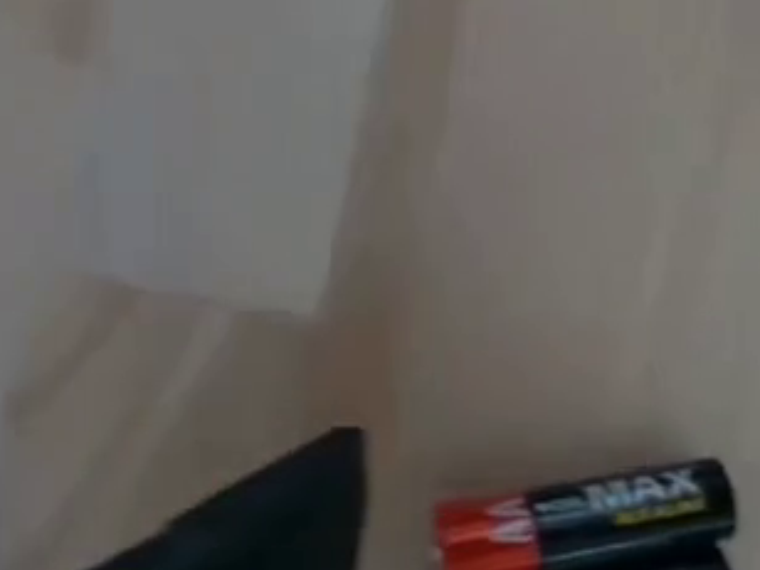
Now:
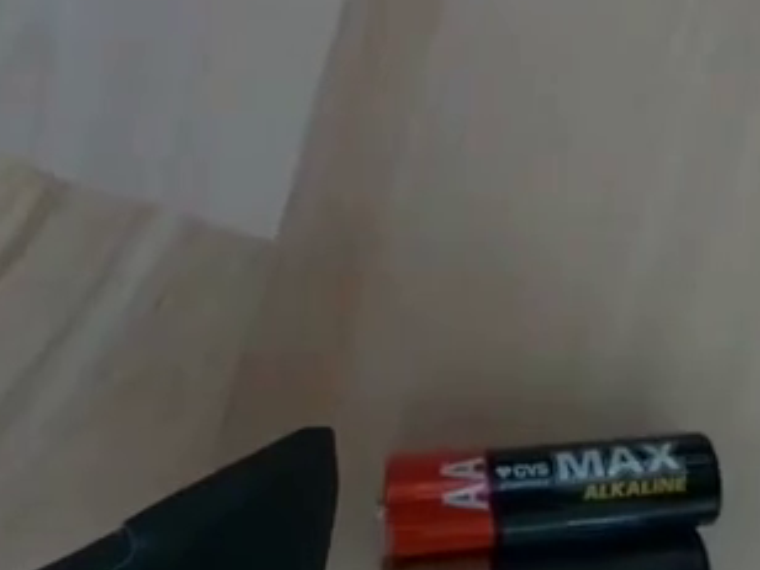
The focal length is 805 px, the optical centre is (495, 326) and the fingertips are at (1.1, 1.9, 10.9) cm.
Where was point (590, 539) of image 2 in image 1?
[624, 560]
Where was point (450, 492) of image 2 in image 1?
[496, 529]
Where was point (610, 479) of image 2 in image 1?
[637, 506]
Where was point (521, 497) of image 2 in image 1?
[560, 528]
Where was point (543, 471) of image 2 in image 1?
[578, 503]
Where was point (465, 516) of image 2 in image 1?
[512, 551]
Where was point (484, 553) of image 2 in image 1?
out of view
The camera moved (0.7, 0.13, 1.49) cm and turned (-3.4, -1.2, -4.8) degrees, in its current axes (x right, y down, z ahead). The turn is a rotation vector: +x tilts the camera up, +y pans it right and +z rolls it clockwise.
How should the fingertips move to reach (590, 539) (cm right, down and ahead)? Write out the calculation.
Match in image 1: (624, 560)
Lens distortion: small
Without the rotation = (624, 560) rotated by (3.4, 1.2, 4.8) degrees = (621, 520)
Shift in x = 621 - 590 = 31 px
Pixels from centre = 621 - 495 = 126 px
Depth = (focal length · move right - pixels from centre · move ahead) / shift = (805 · 0.7 - 126 · 1.49) / 31 = (563.5 - 187.74) / 31 = 375.76 / 31 = 12.1 cm
Right of the camera = (x - centre x) · depth / focal length = (590 - 495) · 12.1 / 805 = 1.4 cm
Down from the camera = (y - centre y) · depth / focal length = (539 - 326) · 12.1 / 805 = 3.2 cm
Offset = (right, down, depth) - fingertips = (1.4, 3.2, 12.1) - (1.1, 1.9, 10.9) = (0.3, 1.3, 1.2) cm
Between the fingers? maybe
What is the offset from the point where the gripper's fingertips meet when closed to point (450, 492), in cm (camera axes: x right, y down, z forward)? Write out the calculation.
Match in image 1: (496, 529)
Lens distortion: small
Without the rotation = (496, 529) rotated by (3.4, 1.2, 4.8) degrees = (498, 479)
Shift in x = 498 - 450 = 48 px
Pixels from centre = 498 - 495 = 3 px
Depth = (focal length · move right - pixels from centre · move ahead) / shift = (805 · 0.7 - 3 · 1.49) / 48 = (563.5 - 4.47) / 48 = 559.03 / 48 = 11.6 cm
Right of the camera = (x - centre x) · depth / focal length = (450 - 495) · 11.6 / 805 = -0.6 cm
Down from the camera = (y - centre y) · depth / focal length = (492 - 326) · 11.6 / 805 = 2.4 cm
Offset = (right, down, depth) - fingertips = (-0.6, 2.4, 11.6) - (1.1, 1.9, 10.9) = (-1.7, 0.5, 0.7) cm
Between the fingers? maybe
